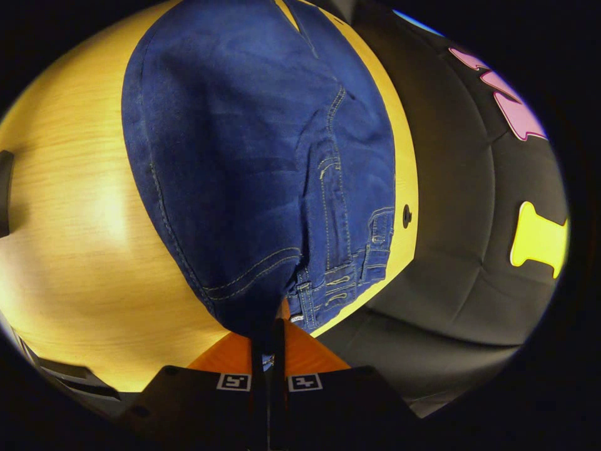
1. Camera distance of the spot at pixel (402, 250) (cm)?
40.4 centimetres.
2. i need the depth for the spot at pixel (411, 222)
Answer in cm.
Approximately 42.9 centimetres.
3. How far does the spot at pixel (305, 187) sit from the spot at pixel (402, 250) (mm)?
Approximately 348 millimetres.
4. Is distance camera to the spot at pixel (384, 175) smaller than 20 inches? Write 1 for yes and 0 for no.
1
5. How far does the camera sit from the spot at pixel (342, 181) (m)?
That's 0.191 metres.
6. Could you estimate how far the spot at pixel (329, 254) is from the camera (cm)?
About 19.0 centimetres from the camera.
